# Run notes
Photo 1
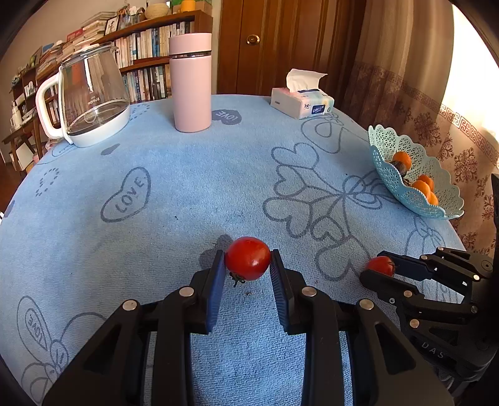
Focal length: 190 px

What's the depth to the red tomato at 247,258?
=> 11.0 cm.
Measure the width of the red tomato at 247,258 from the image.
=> 2.9 cm.
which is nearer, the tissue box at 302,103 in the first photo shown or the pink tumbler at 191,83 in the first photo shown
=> The pink tumbler.
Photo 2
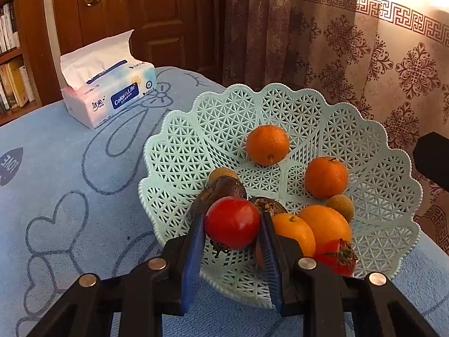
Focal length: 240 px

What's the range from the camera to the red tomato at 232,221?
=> 11.0 cm.
